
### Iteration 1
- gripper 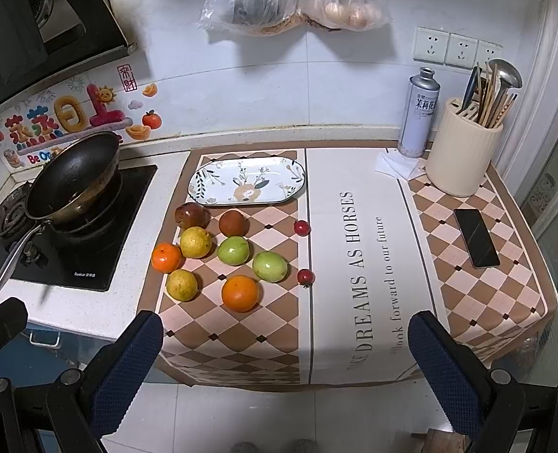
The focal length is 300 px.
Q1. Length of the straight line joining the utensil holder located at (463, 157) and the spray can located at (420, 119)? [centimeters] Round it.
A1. 15 cm.

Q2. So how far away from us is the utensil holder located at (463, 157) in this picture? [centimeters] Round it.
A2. 56 cm.

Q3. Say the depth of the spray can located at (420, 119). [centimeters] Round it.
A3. 64 cm.


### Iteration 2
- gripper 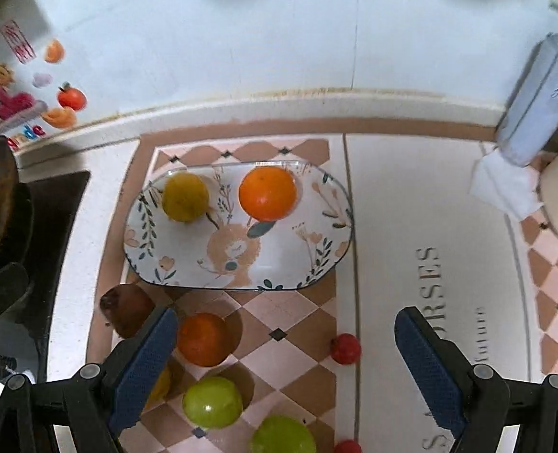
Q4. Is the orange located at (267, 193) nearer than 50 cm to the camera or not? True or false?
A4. True.

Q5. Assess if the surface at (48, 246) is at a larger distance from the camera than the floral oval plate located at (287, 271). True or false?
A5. True.

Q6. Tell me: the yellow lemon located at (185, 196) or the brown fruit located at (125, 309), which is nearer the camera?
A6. The brown fruit.

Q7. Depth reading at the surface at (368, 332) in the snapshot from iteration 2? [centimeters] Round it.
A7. 29 cm.

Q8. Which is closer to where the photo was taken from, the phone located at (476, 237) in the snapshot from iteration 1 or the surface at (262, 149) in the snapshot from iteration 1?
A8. The phone located at (476, 237) in the snapshot from iteration 1.

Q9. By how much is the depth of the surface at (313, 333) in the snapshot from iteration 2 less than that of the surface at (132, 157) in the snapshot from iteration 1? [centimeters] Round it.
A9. 55 cm.

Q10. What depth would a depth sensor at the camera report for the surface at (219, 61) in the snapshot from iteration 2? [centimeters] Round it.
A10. 35 cm.

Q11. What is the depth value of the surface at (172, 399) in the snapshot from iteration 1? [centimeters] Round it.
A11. 107 cm.

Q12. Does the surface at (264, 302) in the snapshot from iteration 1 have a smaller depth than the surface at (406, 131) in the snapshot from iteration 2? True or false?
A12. False.

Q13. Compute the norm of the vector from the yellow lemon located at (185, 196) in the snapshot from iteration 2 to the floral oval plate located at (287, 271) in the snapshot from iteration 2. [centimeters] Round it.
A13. 14 cm.

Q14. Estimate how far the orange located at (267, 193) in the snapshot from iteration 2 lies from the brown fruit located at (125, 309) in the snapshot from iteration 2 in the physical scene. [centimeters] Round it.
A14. 20 cm.

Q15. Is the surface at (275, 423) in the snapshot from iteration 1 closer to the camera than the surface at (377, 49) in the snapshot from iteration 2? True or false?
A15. False.

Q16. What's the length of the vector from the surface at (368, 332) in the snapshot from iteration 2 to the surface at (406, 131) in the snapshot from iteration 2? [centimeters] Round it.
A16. 29 cm.

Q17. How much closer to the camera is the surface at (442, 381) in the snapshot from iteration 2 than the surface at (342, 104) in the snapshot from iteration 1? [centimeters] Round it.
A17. 66 cm.

